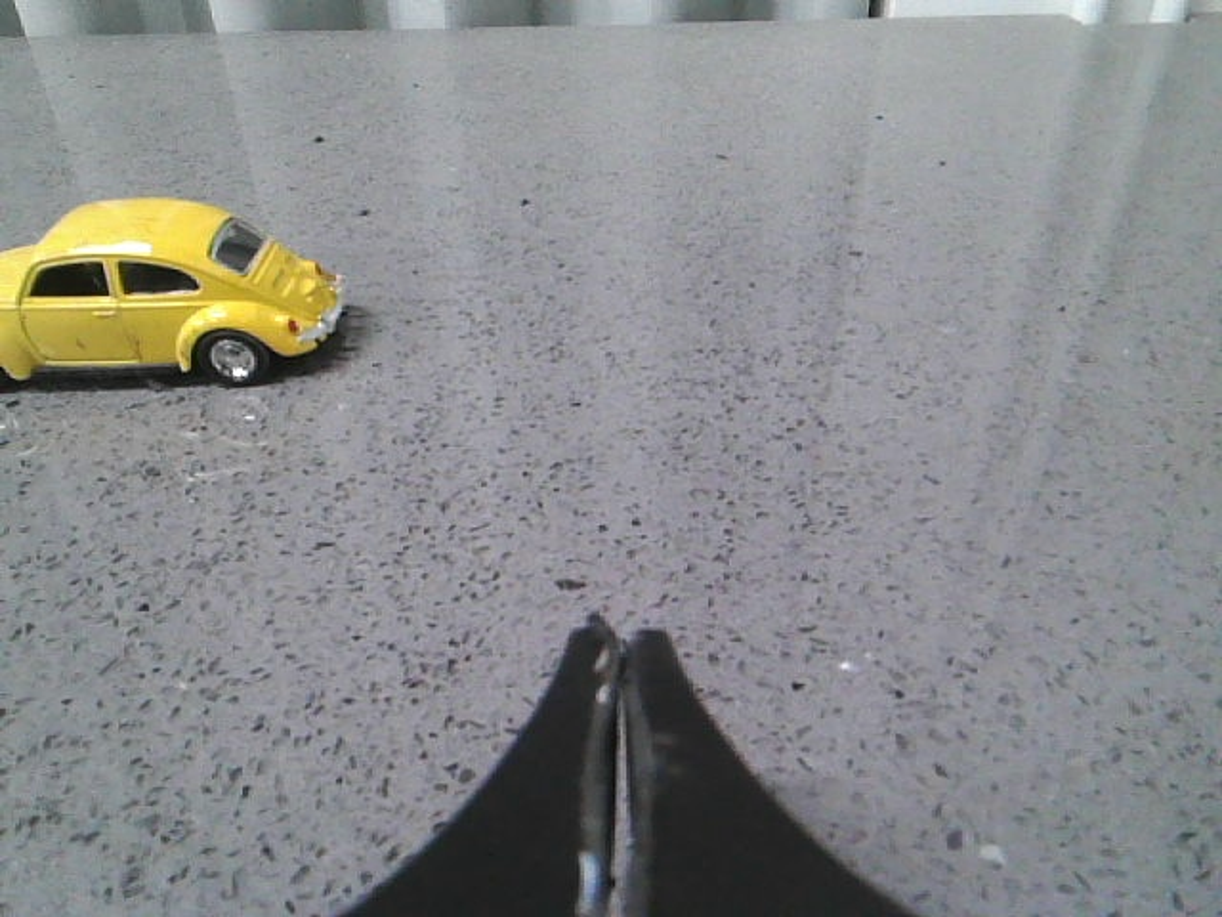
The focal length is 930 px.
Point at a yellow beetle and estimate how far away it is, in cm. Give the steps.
Pixel: (142, 281)
Opposite edges: (169, 364), (174, 199)
Span in the image = √((174 − 169)² + (364 − 199)²) = 165 px
Physical span ≈ 4.5 cm
Distance from the camera = focal length × physical span ÷ span in the image = 930 × 4.5 ÷ 165 = 25.4 cm
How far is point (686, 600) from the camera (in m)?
0.188
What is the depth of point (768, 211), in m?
0.349
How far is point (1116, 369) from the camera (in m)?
0.255
